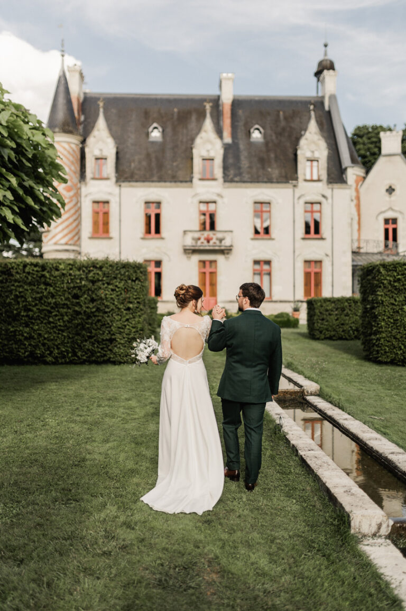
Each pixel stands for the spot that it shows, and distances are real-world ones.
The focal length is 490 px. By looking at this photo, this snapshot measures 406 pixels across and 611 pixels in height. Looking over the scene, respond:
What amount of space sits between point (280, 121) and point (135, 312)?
2507cm

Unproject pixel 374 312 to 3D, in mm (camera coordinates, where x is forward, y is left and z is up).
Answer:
(12422, -4307, -186)

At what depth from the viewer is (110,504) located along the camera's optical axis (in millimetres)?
4062

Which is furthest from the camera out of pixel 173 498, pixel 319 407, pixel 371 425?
pixel 319 407

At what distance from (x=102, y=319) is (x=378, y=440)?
804cm

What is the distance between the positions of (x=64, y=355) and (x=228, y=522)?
9399mm

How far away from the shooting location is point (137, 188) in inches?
1203

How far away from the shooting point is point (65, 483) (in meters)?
4.55

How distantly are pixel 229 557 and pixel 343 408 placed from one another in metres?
4.72

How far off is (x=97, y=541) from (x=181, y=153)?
30395 mm

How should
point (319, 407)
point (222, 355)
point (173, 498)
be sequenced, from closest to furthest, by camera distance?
point (173, 498) → point (319, 407) → point (222, 355)

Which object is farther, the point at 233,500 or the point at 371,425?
the point at 371,425

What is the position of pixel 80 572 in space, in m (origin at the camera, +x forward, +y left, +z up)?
(3.08, 0.77, -1.66)

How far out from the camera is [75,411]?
738 cm

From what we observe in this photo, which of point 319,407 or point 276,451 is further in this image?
point 319,407

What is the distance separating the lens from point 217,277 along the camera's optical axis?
30.7 m

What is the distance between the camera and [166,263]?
30.6 metres

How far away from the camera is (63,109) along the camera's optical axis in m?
30.4

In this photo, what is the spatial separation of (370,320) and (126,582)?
10.8m

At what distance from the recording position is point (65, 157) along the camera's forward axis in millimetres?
29641

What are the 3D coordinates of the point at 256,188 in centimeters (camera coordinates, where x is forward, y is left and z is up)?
(3080, -335, 733)

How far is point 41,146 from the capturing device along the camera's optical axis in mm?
7344

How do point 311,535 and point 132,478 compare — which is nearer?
point 311,535
